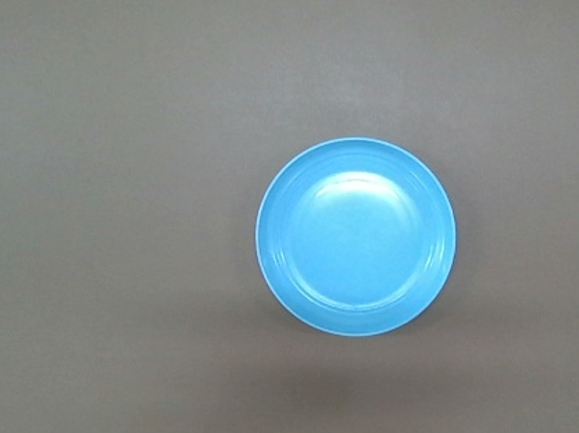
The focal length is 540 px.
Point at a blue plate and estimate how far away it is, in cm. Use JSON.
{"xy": [356, 232], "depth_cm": 54.9}
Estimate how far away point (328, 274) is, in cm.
55.4
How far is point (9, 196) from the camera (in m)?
0.549
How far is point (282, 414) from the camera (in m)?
0.585
